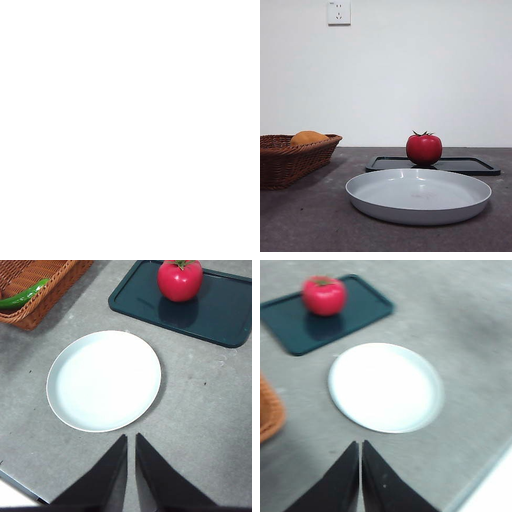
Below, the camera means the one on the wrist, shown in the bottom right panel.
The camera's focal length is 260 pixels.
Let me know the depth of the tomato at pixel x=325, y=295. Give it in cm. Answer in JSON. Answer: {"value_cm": 50.8}
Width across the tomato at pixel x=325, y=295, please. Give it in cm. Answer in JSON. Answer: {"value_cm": 9.0}
